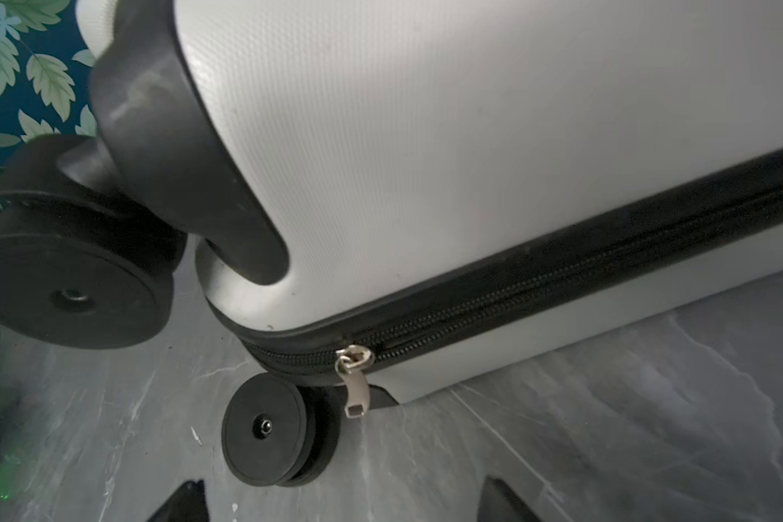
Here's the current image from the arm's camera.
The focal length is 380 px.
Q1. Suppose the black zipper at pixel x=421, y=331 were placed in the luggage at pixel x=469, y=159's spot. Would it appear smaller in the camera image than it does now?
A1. No

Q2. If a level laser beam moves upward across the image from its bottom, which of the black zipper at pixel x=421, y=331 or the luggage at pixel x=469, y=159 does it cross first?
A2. The black zipper

